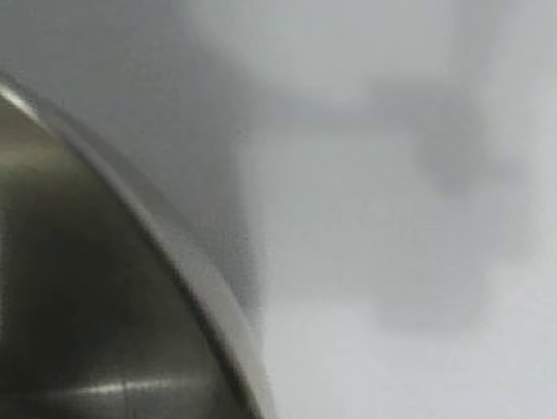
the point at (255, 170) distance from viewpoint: 21.4 centimeters
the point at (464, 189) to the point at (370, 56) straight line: 4.0 centimeters
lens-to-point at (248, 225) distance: 21.5 centimeters
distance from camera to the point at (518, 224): 20.4 centimeters
